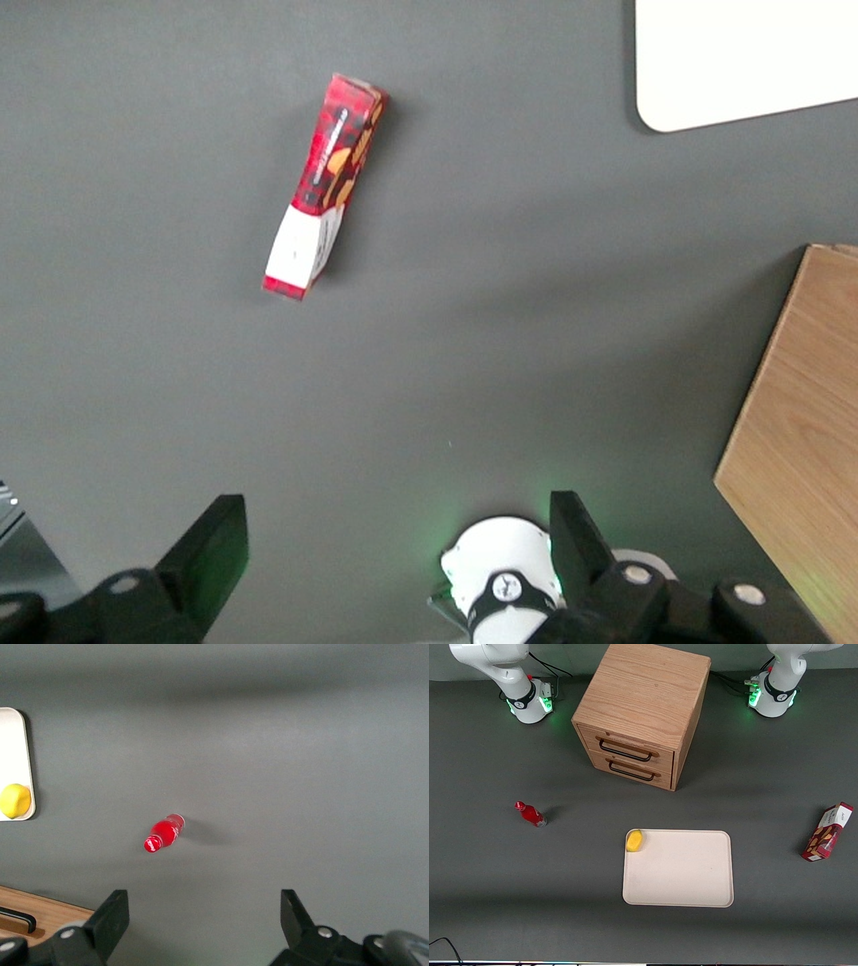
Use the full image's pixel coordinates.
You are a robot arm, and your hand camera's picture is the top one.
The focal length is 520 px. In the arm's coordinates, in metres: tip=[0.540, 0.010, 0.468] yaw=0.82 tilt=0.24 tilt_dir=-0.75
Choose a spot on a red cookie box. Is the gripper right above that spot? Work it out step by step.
Red cookie box: at (322, 184)
Spot straight below the gripper: (419, 211)
Offset right in the picture ≈ -0.093 m
Offset up in the picture ≈ 0.042 m
Picture right, in the arm's axes = (cos(yaw), sin(yaw)) = (cos(0.82), sin(0.82)) = (0.682, 0.731)
Picture up, in the arm's axes = (-sin(yaw), cos(yaw)) = (-0.731, 0.682)
Move = offset right × picture right + offset up × picture up = -0.093 × (0.682, 0.731) + 0.042 × (-0.731, 0.682) = (-0.094, -0.039) m
New position = tip + move = (0.540, 0.010) + (-0.094, -0.039) = (0.446, -0.029) m
Distance to move = √((-0.094)² + (-0.039)²) = 0.102 m
Lined up (within 0.02 m)? 0.102 ≥ 0.02, so no
